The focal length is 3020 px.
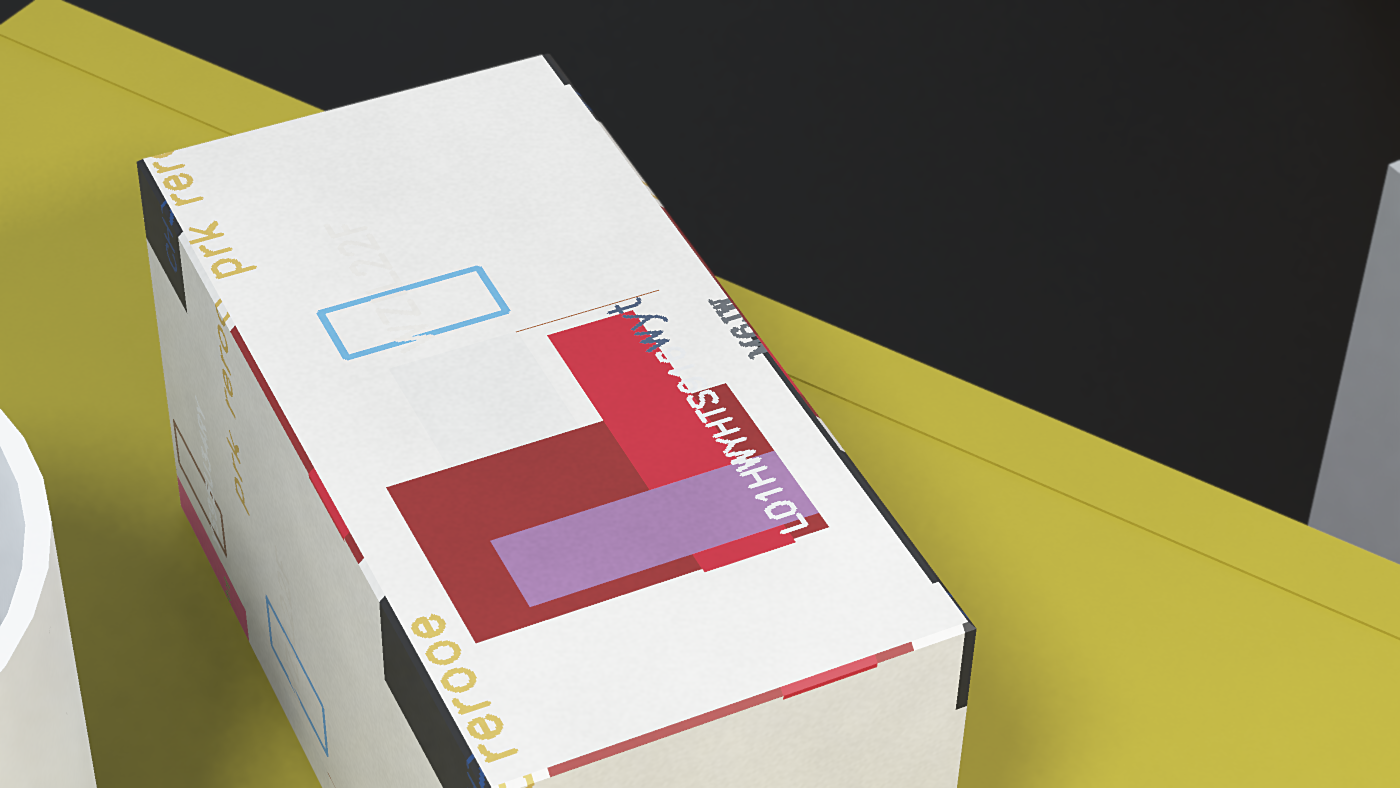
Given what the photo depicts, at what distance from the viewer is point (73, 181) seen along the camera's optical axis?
52.9cm

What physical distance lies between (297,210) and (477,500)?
2.47 inches

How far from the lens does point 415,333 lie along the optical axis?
0.397 meters

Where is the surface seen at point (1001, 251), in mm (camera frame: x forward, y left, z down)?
(2537, -253, -120)

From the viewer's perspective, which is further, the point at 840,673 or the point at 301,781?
the point at 301,781

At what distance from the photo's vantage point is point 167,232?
418mm

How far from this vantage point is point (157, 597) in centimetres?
45.6

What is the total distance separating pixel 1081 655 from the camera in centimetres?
45.1

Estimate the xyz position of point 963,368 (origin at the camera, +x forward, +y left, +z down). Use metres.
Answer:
(2.427, -0.212, -0.021)

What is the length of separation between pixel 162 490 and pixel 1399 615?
0.629ft

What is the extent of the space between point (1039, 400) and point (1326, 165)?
1.366 ft

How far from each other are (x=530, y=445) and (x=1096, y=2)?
2.487m

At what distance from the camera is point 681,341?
39.7 centimetres

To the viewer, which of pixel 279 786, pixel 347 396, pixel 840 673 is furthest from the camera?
pixel 279 786

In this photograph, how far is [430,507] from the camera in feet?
1.223

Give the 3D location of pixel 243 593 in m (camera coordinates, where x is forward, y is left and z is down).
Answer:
(0.442, 0.067, 0.029)

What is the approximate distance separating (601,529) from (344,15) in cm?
244.3

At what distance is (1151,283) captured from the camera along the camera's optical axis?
8.239 ft

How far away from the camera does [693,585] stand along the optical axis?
1.195 feet

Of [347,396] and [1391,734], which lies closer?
[347,396]

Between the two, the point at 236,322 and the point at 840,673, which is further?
the point at 236,322

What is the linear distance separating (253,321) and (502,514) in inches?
1.94

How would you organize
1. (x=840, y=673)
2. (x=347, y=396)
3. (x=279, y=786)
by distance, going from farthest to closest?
(x=279, y=786) > (x=347, y=396) > (x=840, y=673)
